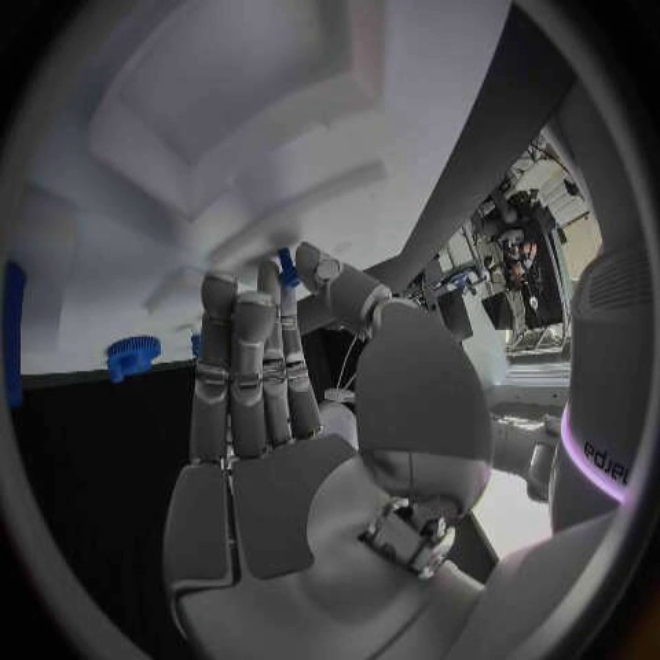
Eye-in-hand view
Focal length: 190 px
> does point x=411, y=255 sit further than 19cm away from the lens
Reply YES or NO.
YES
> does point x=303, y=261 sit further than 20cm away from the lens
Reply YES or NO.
NO
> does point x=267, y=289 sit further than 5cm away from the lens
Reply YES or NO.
YES
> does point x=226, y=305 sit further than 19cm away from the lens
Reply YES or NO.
NO
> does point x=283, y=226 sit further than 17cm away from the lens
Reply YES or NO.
NO
